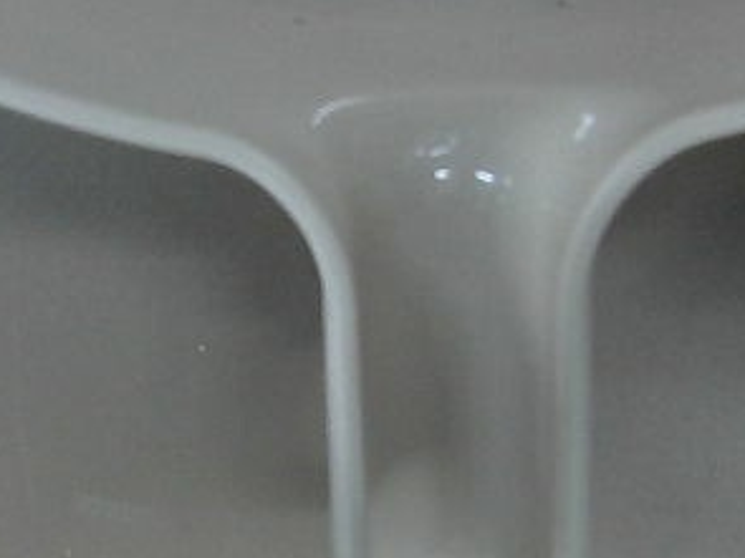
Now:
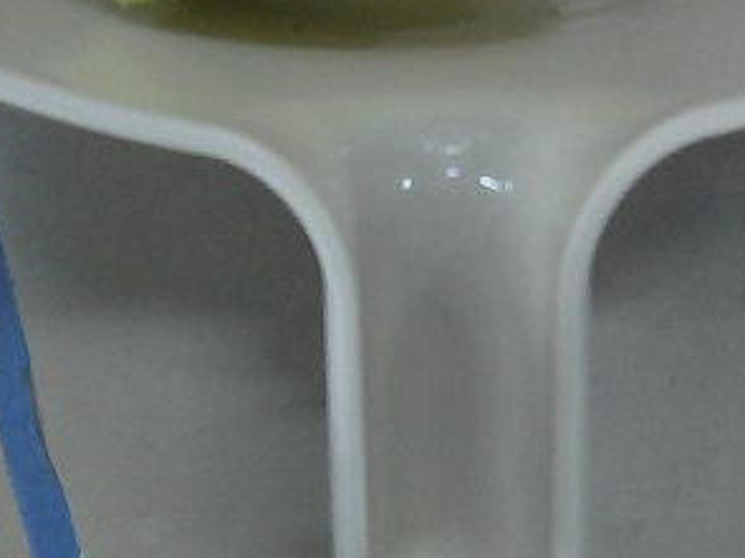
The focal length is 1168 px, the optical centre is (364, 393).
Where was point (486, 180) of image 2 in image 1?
moved
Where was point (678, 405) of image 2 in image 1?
out of view
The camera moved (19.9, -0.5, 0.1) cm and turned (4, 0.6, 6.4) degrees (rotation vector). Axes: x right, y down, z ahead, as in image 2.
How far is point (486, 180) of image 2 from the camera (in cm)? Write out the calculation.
In image 1: it moved, so can't triangulate
Depth by eye ≈ 14.7 cm
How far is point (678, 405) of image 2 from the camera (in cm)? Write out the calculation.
In image 1: out of view, so can't triangulate
Depth by eye ≈ 21.7 cm
